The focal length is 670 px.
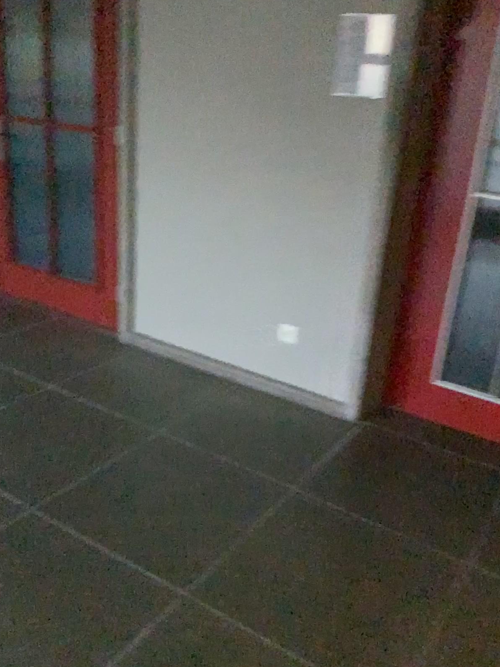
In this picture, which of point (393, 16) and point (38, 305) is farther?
point (38, 305)

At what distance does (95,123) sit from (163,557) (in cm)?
227

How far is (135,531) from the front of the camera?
2249 millimetres

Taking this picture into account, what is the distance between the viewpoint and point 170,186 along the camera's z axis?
3.37 meters

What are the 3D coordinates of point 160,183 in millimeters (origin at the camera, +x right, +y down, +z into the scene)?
(-456, -768, 3412)

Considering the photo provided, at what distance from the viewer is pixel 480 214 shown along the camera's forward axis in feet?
9.49

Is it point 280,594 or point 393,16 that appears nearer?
point 280,594

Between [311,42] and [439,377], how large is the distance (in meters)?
1.59

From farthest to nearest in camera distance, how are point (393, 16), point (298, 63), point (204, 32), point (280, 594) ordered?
1. point (204, 32)
2. point (298, 63)
3. point (393, 16)
4. point (280, 594)

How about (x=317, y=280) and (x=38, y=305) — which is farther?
(x=38, y=305)

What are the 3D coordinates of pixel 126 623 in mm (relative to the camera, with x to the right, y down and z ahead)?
(-348, 814, 1875)

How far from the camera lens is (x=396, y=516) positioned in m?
2.44

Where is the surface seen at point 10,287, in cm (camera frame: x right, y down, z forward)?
(-152, -30, 424)

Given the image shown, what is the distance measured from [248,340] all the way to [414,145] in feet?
3.97

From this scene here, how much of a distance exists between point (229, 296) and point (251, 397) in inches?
20.3

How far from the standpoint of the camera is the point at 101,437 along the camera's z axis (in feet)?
9.17

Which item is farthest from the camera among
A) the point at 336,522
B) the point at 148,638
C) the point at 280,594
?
the point at 336,522

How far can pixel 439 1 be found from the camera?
259 cm

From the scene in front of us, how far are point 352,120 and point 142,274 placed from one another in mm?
1479

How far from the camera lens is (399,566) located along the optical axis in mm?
2182

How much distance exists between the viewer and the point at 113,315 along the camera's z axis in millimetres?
3749

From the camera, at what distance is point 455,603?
205cm

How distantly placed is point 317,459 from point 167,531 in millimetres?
770
